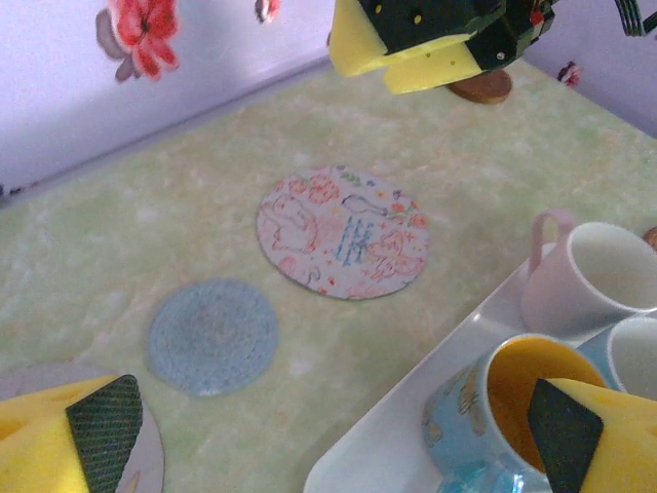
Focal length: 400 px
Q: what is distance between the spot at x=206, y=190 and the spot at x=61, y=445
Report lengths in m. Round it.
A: Approximately 0.39 metres
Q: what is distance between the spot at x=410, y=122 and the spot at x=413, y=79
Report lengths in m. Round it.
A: Approximately 0.28 metres
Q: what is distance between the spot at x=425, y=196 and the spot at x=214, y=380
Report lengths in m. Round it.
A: Approximately 0.30 metres
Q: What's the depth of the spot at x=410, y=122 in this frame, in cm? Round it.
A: Approximately 55 centimetres
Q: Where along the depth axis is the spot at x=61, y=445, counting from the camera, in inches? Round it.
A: Approximately 3 inches
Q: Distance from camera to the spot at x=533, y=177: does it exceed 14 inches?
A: Yes
